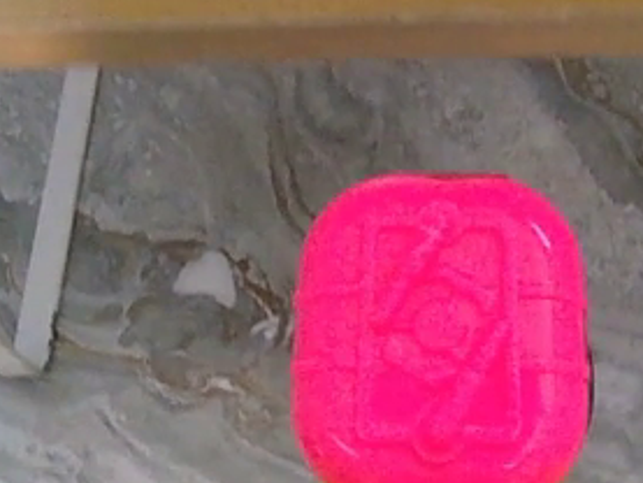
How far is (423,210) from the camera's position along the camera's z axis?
0.252ft

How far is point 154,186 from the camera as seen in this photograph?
1.070 feet

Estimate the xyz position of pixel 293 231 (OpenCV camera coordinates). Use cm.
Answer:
(-0.9, -0.4, 31.3)

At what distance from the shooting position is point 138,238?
31.8 centimetres

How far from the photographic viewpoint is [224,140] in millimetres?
331

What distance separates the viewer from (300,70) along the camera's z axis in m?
0.341

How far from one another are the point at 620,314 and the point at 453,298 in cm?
23.1

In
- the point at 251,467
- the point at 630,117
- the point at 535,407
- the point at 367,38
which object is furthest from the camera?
the point at 630,117

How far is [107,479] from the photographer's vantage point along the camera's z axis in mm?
283

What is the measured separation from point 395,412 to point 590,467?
21.6cm

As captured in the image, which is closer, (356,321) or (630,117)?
(356,321)

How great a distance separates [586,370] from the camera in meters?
0.074

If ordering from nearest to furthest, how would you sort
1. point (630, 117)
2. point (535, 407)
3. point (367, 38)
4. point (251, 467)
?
point (535, 407), point (367, 38), point (251, 467), point (630, 117)

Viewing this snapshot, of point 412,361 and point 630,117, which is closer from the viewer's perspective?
point 412,361

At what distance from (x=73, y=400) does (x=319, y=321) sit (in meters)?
0.236

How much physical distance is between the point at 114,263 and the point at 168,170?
3.8 centimetres

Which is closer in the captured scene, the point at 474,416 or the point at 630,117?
the point at 474,416

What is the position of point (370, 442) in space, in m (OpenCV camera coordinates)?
(0.004, 0.016, 0.072)

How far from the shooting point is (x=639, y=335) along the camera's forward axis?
283 mm

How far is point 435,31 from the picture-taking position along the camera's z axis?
0.482ft

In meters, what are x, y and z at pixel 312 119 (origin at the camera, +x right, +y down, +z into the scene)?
(-0.003, -0.044, 0.331)

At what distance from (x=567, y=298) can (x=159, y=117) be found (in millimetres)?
281

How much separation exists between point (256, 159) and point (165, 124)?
0.123 feet
